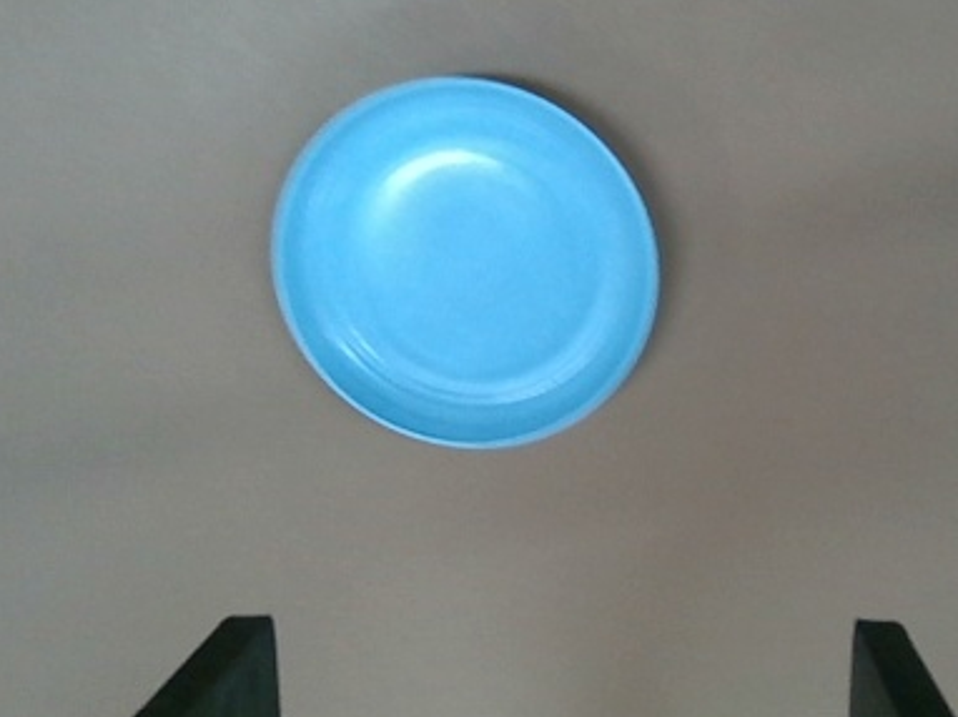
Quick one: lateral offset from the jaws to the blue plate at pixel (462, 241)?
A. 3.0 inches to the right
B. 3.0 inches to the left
B
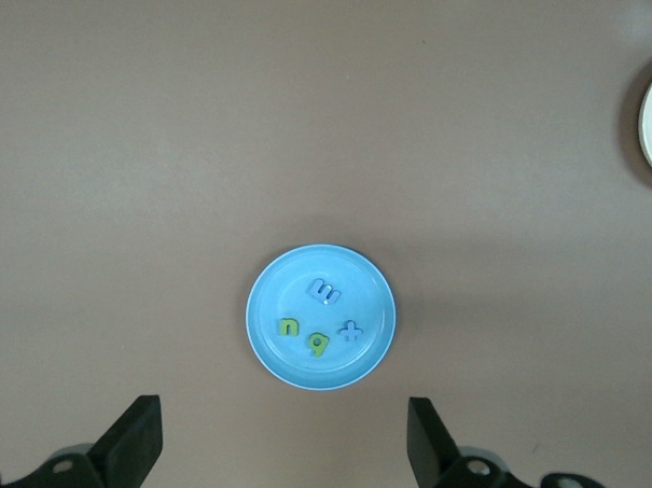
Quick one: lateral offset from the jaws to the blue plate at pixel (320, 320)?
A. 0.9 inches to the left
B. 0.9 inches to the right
B
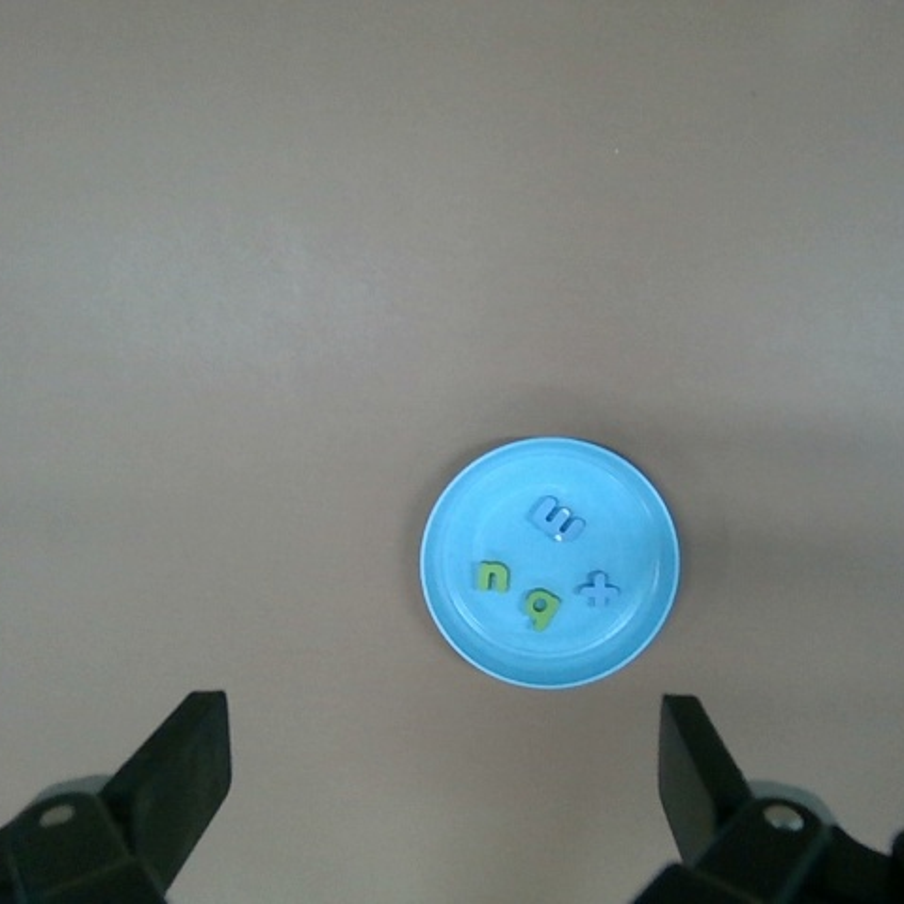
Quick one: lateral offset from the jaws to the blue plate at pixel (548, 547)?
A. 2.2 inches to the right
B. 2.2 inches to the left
A
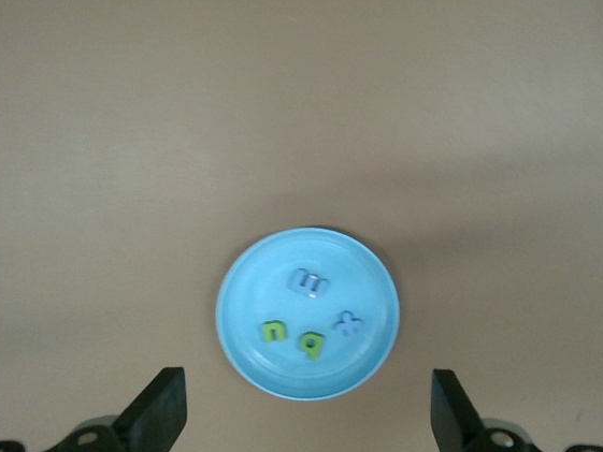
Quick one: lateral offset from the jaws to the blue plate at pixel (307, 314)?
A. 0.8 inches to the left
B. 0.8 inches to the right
A
